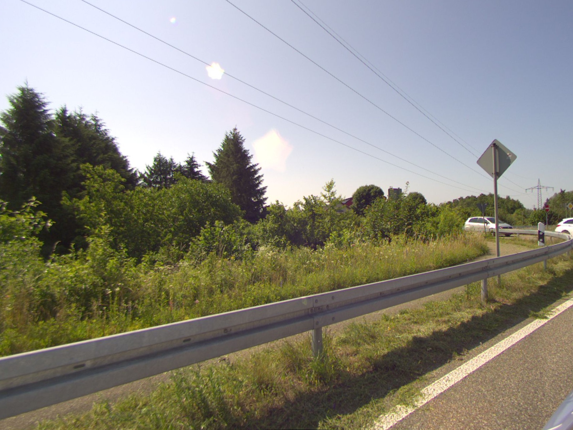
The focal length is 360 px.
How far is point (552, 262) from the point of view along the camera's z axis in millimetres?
10058

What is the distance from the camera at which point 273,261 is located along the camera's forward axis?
28.7 ft

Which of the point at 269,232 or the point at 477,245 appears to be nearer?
the point at 477,245

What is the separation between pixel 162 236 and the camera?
70.9ft

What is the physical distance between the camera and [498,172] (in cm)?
701

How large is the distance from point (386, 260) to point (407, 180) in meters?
10.3

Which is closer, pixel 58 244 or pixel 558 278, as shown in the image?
pixel 558 278

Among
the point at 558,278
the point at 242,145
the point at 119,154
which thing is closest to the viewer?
the point at 558,278

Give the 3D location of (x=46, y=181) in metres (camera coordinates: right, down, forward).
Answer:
(-16.61, -2.26, 25.37)

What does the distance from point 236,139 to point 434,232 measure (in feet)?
97.5

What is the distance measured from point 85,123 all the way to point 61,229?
51.6ft

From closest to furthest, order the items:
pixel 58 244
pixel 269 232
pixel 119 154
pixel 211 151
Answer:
pixel 269 232
pixel 58 244
pixel 119 154
pixel 211 151

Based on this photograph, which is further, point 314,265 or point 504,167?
point 314,265

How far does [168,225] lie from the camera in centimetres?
2256

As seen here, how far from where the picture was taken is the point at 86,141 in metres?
33.3

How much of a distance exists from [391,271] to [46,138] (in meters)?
26.6

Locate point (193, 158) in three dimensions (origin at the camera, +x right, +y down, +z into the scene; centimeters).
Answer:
(-1738, -1015, 6713)

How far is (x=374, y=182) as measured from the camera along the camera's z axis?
238 ft

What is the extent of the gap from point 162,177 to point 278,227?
45.5m

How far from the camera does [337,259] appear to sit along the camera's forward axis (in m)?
8.89

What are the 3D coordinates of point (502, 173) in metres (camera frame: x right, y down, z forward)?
(4.40, -0.80, 7.05)

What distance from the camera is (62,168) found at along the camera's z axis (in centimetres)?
2683

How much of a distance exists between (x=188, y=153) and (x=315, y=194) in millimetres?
48622
